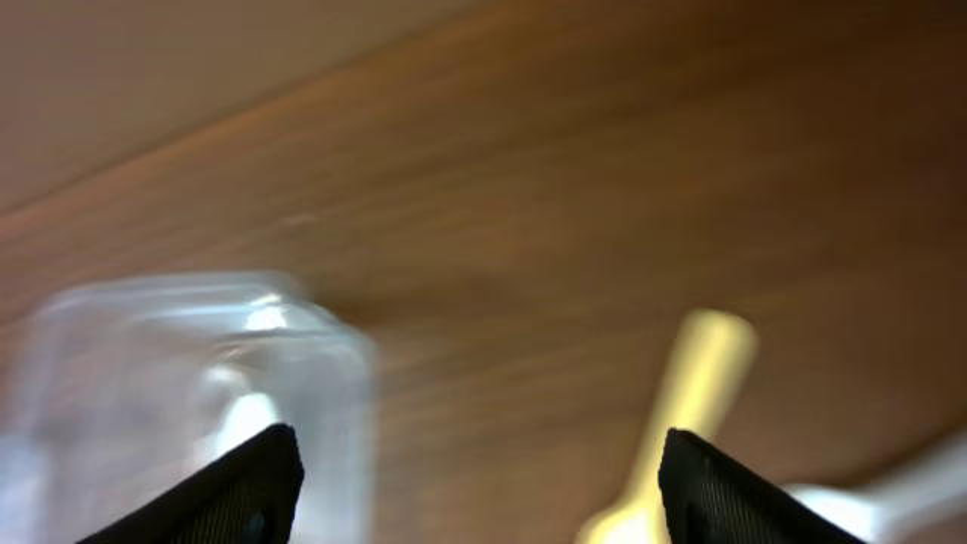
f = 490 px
Project the fingertip-to-container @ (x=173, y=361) vector onto the approach axis: how long is it in m? Answer in a sentence.
Answer:
Looking down the gripper's axis, the fingertips are behind the container by 0.176 m.
What is the current distance between the fingertips and the yellow spoon in m? Answer in a sentence.
Answer:
Right now, the yellow spoon is 0.191 m from the gripper tips.
do i go right to grab the container? Yes or no?
Answer:
No.
